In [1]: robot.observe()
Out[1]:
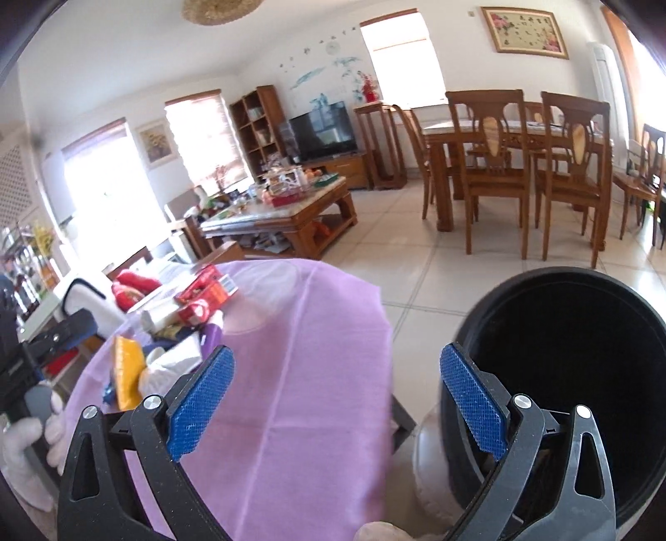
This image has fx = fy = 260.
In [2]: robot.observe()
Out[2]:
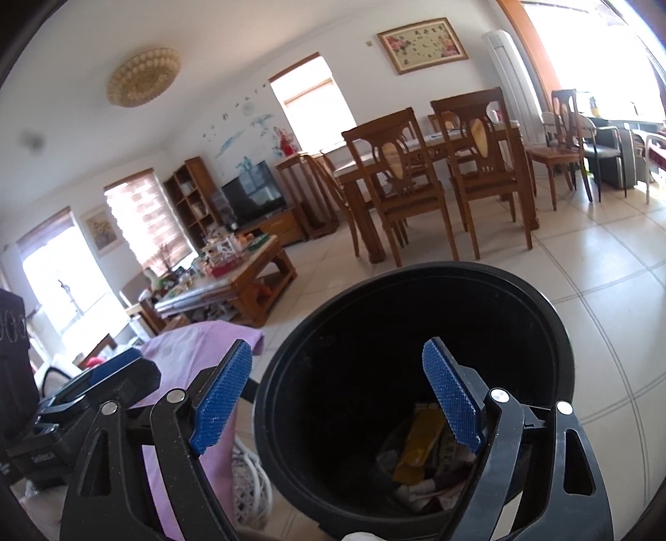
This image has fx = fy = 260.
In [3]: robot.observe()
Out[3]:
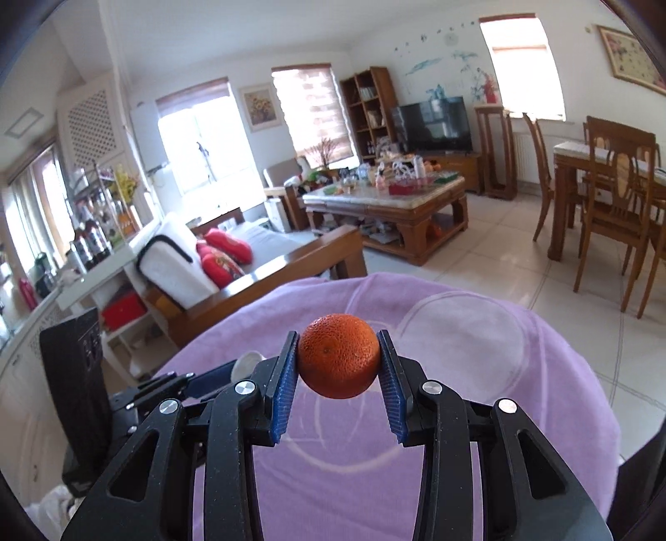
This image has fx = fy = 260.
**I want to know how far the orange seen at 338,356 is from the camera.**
Depth: 0.10 m.

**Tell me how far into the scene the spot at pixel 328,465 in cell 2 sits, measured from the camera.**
It's about 0.24 m away.

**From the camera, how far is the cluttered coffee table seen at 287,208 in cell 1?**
About 1.79 m from the camera.

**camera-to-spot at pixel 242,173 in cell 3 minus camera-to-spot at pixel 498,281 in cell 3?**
1.85 m.

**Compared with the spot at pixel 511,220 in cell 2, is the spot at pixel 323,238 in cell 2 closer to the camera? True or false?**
False.

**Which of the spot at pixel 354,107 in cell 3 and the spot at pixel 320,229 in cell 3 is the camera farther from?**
It's the spot at pixel 354,107 in cell 3.

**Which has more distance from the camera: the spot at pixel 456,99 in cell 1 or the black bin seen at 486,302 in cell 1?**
The spot at pixel 456,99 in cell 1 is farther.

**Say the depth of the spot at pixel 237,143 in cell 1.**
Roughly 3.88 m.

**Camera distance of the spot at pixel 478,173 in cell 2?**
1.37 m or so.

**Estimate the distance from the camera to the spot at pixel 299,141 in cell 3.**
3.51 m or so.

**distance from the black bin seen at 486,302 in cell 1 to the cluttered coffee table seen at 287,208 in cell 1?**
It comes to 1.73 m.

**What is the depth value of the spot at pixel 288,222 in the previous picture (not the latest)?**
The spot at pixel 288,222 in the previous picture (not the latest) sits about 3.37 m away.

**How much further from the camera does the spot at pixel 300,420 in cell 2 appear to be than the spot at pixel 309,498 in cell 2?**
0.12 m behind.

